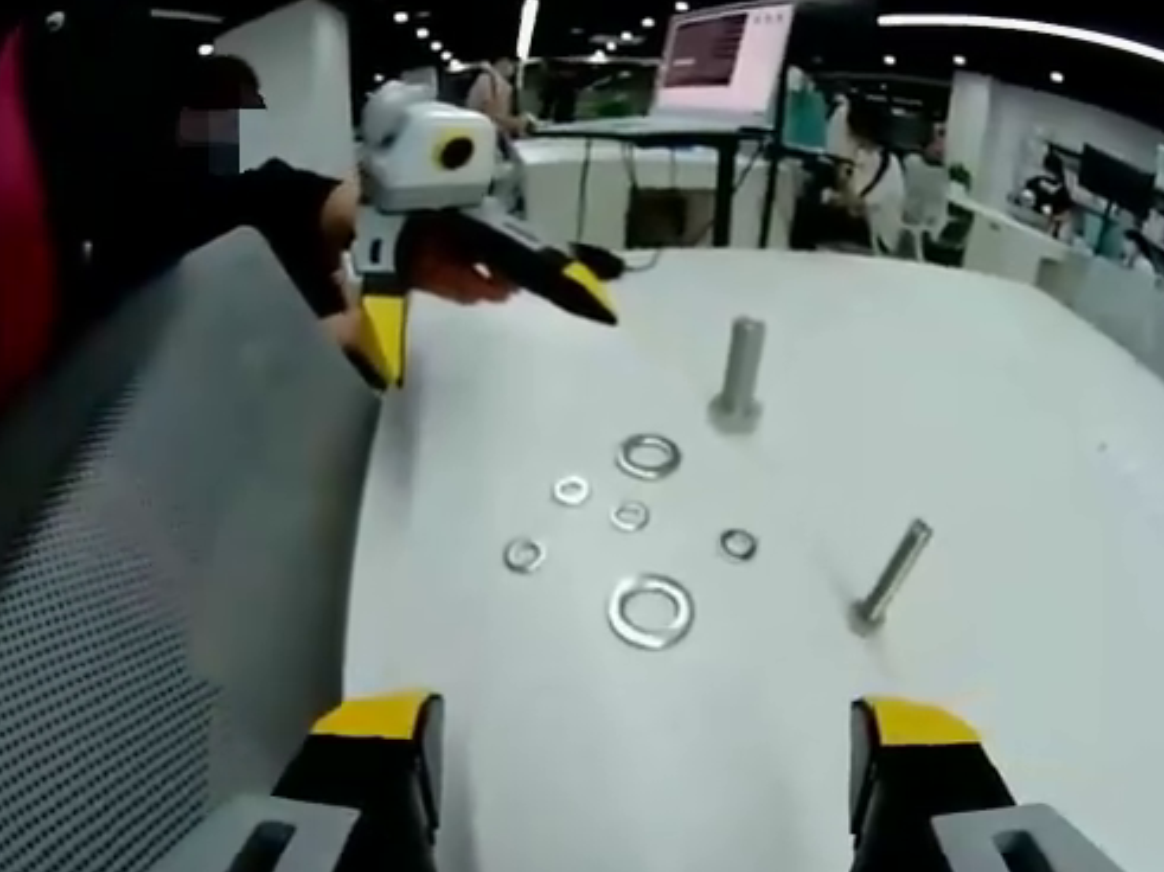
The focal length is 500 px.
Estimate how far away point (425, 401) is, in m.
0.324
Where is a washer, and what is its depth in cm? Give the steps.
Pixel: (641, 586)
Opposite edges: (608, 612), (693, 612)
Size in pixels = 693 - 608 = 85 px
Physical size: about 3.5 cm
Distance = focal length * physical size / size in pixels = 500 * 3.5 / 85 = 20.6 cm
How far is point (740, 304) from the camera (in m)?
0.461
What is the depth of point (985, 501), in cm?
25.7
